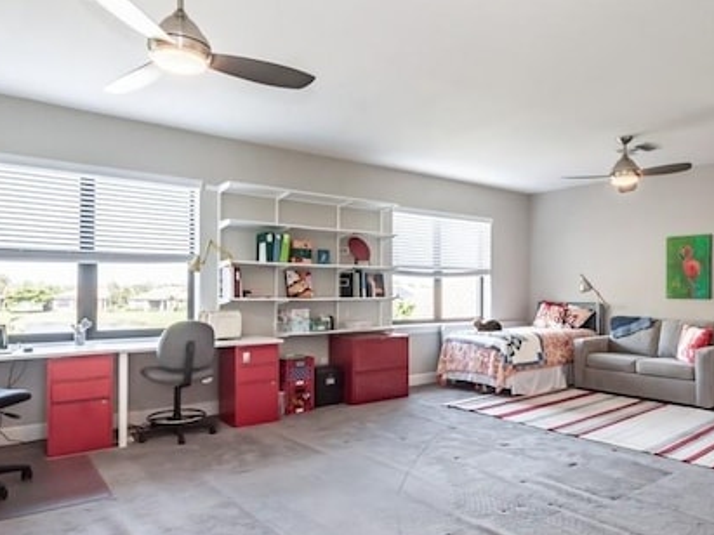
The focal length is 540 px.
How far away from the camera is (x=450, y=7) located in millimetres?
2747

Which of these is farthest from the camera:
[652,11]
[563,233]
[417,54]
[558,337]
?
[563,233]

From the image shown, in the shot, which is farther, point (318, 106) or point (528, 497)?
point (318, 106)

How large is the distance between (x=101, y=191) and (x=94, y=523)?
2.80 meters

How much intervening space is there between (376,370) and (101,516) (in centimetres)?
311

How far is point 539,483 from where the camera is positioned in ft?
10.6

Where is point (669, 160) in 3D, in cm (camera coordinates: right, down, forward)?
(343, -117, 575)

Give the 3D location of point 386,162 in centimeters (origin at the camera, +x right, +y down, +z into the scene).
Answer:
(35, -118, 611)

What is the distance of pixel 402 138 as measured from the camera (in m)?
5.12

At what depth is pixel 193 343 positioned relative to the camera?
4375mm

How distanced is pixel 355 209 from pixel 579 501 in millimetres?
3946

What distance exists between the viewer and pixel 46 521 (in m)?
2.90

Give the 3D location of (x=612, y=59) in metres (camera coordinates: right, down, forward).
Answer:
(1.59, -1.29, 3.28)

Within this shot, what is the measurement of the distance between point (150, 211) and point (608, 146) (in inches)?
172

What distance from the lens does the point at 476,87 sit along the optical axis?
381cm

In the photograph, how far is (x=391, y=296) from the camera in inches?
241

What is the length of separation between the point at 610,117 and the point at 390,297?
114 inches

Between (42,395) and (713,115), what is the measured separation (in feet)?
18.9

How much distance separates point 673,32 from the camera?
2.91m

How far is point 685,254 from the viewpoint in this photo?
6111 mm

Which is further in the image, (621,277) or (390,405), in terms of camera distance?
(621,277)

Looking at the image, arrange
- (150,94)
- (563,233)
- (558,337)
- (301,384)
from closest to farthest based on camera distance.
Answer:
(150,94) → (301,384) → (558,337) → (563,233)
